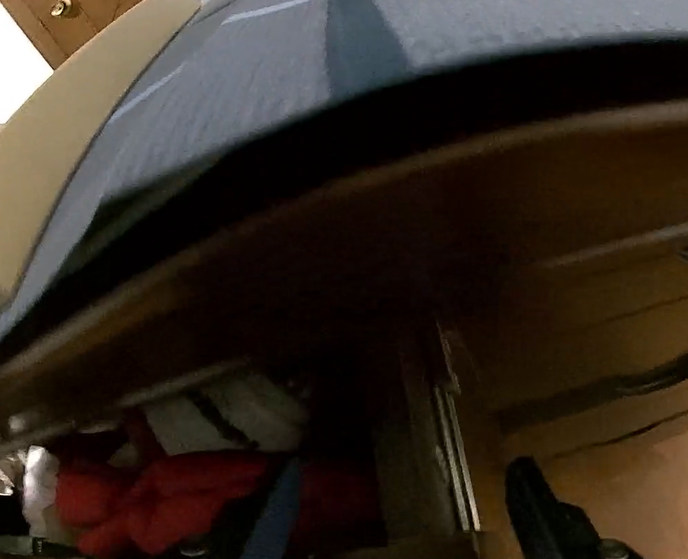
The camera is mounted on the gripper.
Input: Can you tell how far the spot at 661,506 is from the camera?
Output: That's 479 mm.
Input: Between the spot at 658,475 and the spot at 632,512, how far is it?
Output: Somewhere around 78 mm.
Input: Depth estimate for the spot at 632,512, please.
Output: 494 mm, roughly.
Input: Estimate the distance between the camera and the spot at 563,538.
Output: Maybe 64 mm.
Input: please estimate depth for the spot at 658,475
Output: 509 mm.
